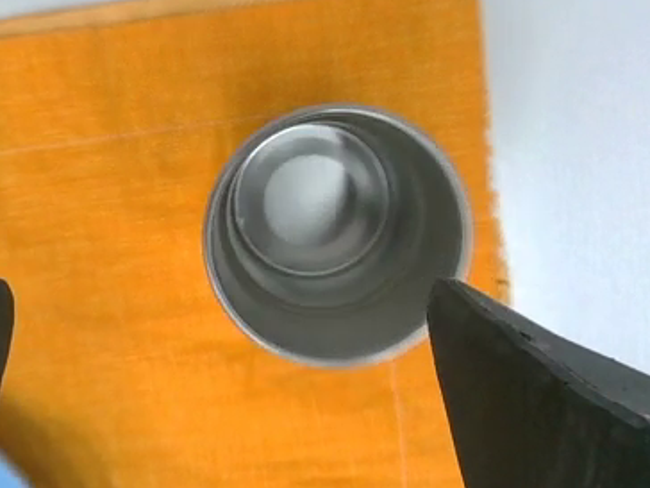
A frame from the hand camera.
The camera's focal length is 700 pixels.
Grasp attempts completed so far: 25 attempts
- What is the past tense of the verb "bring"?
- Brought
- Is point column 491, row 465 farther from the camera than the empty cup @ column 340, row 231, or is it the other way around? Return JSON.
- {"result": "empty cup @ column 340, row 231"}
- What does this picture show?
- It shows a top-down view of an open metal cup-like container on an orange surface, with part of a dark gripper nearby.
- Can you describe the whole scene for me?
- A round, silver-grey metal container is seen from above on an orange cloth-like surface, with a pale surface along the right side. Dark gripper parts show at the left edge and in the lower right corner.
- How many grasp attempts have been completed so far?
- 25 attempts
